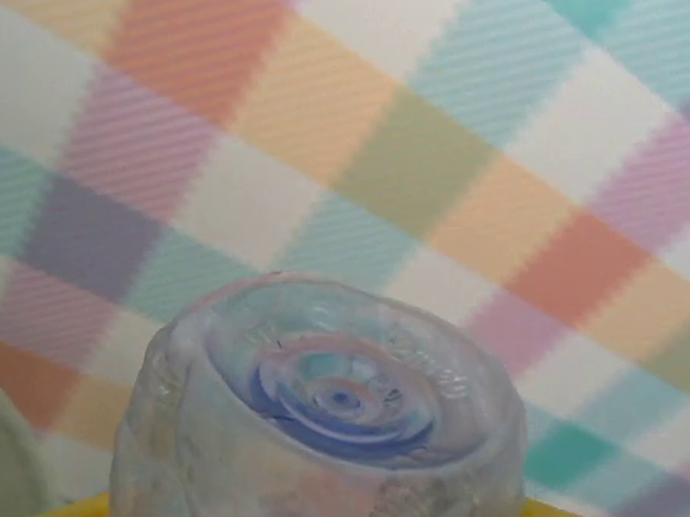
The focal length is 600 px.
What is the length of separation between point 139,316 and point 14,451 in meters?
0.189

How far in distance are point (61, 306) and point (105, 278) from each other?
0.157 ft

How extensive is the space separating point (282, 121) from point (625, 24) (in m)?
0.227

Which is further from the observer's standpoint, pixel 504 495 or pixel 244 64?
pixel 244 64

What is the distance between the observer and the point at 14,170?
15.64 inches

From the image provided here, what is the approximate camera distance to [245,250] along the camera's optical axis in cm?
45.8

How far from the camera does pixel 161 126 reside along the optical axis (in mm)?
397

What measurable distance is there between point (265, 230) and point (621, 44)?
0.269 meters

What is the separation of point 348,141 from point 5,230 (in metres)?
0.262

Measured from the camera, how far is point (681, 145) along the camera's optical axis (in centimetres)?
45.8

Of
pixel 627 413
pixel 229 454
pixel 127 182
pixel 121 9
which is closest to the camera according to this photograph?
pixel 229 454

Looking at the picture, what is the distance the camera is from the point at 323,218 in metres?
0.452

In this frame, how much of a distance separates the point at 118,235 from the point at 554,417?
0.454 meters

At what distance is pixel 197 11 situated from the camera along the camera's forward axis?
0.362 metres

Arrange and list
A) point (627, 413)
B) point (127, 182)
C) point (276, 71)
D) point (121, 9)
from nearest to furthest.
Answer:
point (121, 9)
point (276, 71)
point (127, 182)
point (627, 413)

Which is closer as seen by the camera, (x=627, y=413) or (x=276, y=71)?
(x=276, y=71)

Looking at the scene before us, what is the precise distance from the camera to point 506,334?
21.26 inches

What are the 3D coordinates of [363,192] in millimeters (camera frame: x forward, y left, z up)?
(445, -13, 48)

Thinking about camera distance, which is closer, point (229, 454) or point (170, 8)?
point (229, 454)

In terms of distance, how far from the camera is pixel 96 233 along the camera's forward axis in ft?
1.421

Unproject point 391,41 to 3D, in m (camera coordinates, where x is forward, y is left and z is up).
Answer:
(0.389, -0.028, 0.137)

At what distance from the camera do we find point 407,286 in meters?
0.496

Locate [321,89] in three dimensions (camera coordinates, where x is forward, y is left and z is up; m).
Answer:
(0.399, 0.016, 0.111)
